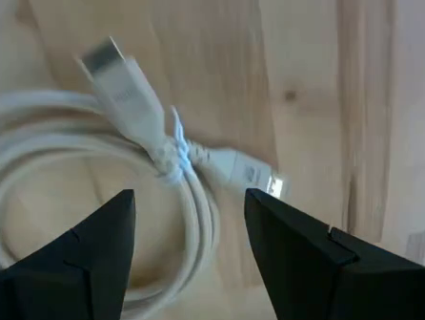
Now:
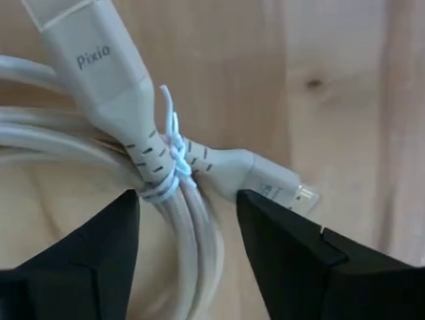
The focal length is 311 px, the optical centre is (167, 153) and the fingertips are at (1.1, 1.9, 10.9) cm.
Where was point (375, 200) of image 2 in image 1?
[342, 182]
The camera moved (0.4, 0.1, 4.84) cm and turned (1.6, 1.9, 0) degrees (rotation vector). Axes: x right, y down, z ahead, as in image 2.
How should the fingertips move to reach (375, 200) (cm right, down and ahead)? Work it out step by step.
Same point in image 1: (342, 182)
Lens distortion: small
Without the rotation = (342, 182) rotated by (-1.6, -1.9, 0) degrees = (329, 190)
Shift in x = 329 - 375 = -46 px
Pixels from centre = 329 - 167 = 162 px
Depth = (focal length × move right - pixels from centre × move ahead) / shift = (311 × 0.4 - 162 × 4.84) / (-46) = (124.4 - 784.08) / (-46) = -659.68 / (-46) = 14.3 cm
Right of the camera = (x - centre x) × depth / focal length = (375 - 167) × 14.3 / 311 = 9.6 cm
Down from the camera = (y - centre y) × depth / focal length = (200 - 153) × 14.3 / 311 = 2.2 cm
From the fingertips = (right, down, depth) - fingertips = (9.6, 2.2, 14.3) - (1.1, 1.9, 10.9) = (8.5, 0.3, 3.4) cm
Is that point where the fingertips would close? no
